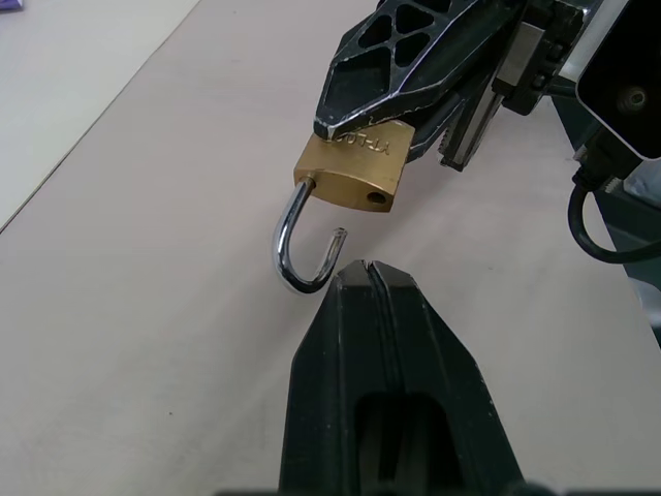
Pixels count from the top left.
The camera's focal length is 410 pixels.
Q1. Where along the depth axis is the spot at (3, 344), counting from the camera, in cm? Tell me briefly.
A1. It's about 17.0 centimeters away.

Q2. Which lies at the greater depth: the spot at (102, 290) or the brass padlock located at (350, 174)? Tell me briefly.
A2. The spot at (102, 290), I'd say.

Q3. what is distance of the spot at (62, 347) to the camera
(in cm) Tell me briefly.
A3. About 17.2 centimeters from the camera.

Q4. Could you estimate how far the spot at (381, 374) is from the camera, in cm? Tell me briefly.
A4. 6.1 centimeters.

